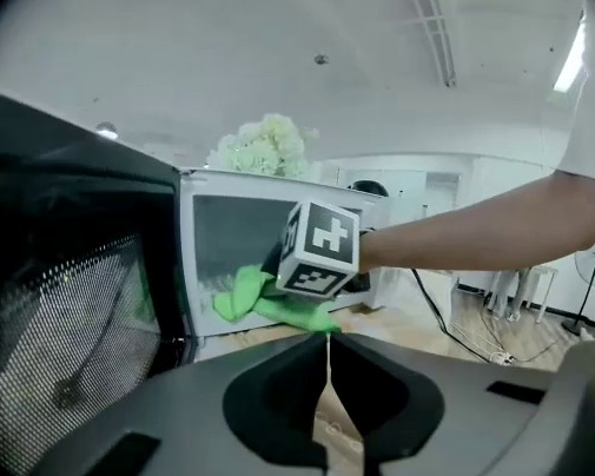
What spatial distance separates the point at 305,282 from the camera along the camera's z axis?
174mm

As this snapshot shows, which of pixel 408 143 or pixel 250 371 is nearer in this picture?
pixel 250 371

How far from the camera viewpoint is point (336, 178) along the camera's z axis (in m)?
5.158

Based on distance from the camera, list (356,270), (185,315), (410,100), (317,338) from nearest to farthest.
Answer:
(317,338) < (356,270) < (185,315) < (410,100)

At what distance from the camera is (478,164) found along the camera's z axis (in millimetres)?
1858

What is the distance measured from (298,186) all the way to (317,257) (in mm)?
152

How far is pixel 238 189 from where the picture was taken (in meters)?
0.236

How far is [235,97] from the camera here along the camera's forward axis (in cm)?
335.9

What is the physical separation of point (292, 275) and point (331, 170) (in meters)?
5.381

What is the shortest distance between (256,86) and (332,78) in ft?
5.106

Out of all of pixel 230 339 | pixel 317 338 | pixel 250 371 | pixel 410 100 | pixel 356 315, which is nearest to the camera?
pixel 250 371

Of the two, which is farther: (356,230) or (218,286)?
(218,286)

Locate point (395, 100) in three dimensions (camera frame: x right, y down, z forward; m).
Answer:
(1.672, -2.528, 2.450)

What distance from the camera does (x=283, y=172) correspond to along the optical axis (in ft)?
0.953

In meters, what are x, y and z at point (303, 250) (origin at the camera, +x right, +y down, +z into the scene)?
(0.005, 0.010, 0.147)

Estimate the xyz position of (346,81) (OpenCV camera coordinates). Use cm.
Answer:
(85.3, -307.1, 273.8)

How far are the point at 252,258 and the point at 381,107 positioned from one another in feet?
12.109

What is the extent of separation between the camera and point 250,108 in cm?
377.5

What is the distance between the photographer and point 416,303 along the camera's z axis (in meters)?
0.385

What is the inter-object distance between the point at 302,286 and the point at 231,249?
35.5cm

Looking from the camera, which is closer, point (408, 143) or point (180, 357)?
point (180, 357)

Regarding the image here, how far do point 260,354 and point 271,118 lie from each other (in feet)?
1.082

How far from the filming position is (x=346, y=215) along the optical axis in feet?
0.569
